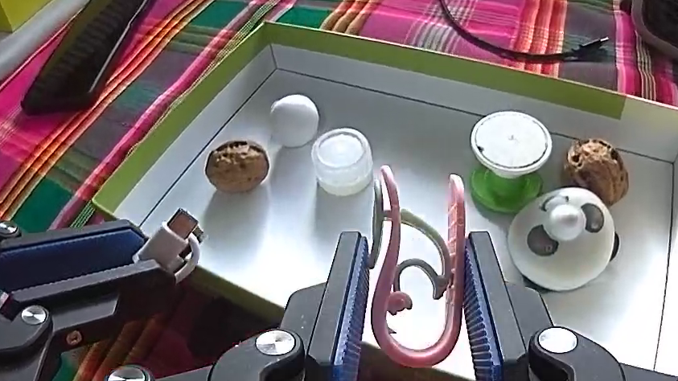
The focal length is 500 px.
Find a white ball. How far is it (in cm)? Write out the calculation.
Position in the image: (294, 119)
Endpoints: (292, 94), (297, 147)
Size in the image = √((297 - 292)² + (147 - 94)²) = 53 px
True size ≈ 2.6 cm
Depth = focal length × true size / size in the image = 500 × 2.6 / 53 = 24.5 cm
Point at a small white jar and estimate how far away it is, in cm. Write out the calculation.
Position in the image: (343, 161)
Endpoints: (336, 129), (349, 196)
Size in the image = √((349 - 336)² + (196 - 129)²) = 68 px
True size ≈ 3.2 cm
Depth = focal length × true size / size in the image = 500 × 3.2 / 68 = 23.5 cm
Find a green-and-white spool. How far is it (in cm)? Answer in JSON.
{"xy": [510, 159], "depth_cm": 19.5}
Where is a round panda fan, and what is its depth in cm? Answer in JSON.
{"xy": [564, 239], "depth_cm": 18.1}
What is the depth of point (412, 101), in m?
0.27
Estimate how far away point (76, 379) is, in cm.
15.7
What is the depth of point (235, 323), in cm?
18.1
